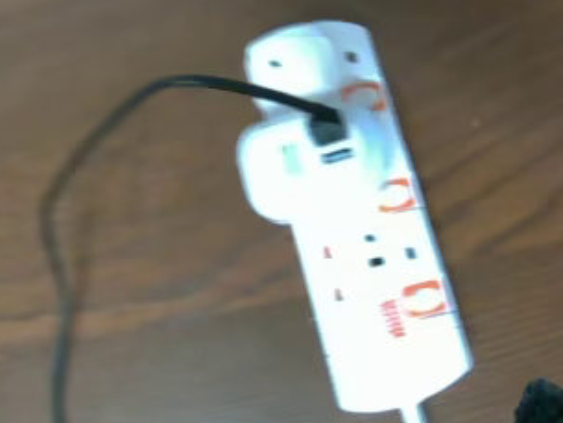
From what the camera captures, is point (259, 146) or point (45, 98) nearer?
point (259, 146)

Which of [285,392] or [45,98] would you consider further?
[45,98]

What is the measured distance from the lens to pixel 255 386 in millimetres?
337

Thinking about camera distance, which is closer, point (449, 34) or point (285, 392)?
point (285, 392)

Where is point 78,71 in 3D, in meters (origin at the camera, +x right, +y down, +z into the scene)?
(-0.133, -0.092, 0.381)

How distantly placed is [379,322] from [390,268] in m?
0.027

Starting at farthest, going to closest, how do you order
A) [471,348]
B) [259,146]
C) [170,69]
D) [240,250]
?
1. [170,69]
2. [240,250]
3. [471,348]
4. [259,146]

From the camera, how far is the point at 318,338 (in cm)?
33.7

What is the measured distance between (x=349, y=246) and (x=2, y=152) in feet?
0.770

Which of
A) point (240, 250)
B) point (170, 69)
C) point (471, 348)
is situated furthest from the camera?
point (170, 69)

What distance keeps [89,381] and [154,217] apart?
0.107 metres

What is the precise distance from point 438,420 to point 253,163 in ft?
0.543

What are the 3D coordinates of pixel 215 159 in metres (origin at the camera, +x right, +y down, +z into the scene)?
(-0.041, -0.031, 0.361)

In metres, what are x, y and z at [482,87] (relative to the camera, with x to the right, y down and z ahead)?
(0.108, -0.068, 0.351)

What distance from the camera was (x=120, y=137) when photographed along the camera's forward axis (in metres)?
0.370

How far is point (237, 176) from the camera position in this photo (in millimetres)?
358

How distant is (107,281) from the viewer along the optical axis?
0.356 m

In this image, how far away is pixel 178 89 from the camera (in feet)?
1.217

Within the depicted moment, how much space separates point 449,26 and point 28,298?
298 millimetres

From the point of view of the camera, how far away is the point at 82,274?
14.11 inches

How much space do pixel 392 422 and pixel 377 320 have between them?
6.1 cm

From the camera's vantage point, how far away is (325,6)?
1.210 ft

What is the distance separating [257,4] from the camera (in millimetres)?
374
